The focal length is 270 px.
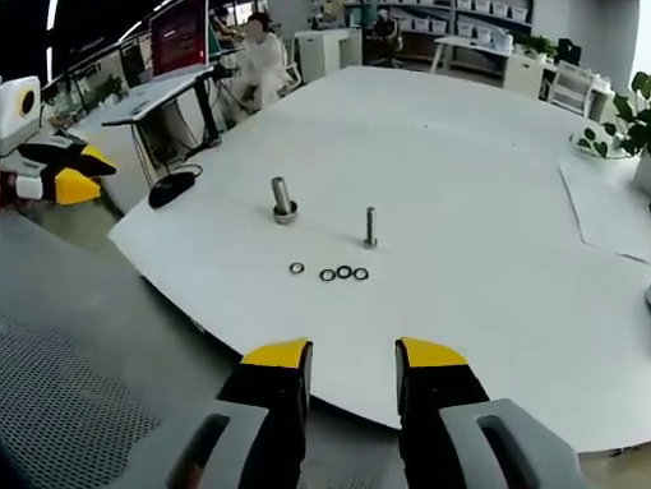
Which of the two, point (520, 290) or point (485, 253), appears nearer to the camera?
point (520, 290)

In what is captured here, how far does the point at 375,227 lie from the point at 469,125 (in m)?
0.43

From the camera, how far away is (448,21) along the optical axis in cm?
332.0

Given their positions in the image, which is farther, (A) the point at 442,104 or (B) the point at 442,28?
(B) the point at 442,28

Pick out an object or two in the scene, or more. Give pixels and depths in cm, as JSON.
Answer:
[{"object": "white table", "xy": [493, 211], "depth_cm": 35.5}, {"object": "slim threaded stud", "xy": [369, 225], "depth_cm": 31.9}]

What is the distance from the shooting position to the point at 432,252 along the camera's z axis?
0.33 meters

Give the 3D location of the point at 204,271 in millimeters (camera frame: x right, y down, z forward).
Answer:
(-169, 40, 349)

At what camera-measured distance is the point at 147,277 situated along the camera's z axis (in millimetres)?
353

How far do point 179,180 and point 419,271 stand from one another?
48.3cm

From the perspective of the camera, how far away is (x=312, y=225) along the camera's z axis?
382 millimetres

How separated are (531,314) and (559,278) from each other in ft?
0.27

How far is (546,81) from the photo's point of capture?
68.98 inches

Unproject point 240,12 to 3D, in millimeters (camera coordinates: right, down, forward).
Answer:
(-1916, -4806, 3836)

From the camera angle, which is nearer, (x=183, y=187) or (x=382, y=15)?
(x=183, y=187)

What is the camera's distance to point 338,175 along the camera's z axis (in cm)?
45.4

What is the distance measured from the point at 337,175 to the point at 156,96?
516 mm

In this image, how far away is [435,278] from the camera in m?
0.30

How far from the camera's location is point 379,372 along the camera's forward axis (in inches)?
9.39
